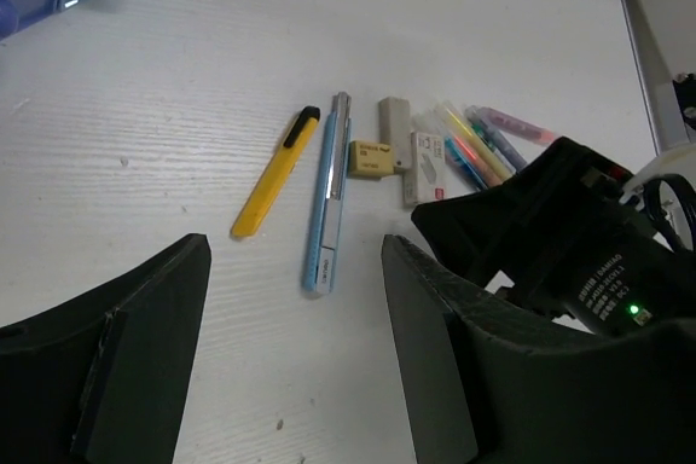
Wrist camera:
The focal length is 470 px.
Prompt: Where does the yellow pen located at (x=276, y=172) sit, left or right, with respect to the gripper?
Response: left

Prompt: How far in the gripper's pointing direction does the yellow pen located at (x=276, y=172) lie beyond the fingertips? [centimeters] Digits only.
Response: 11.2

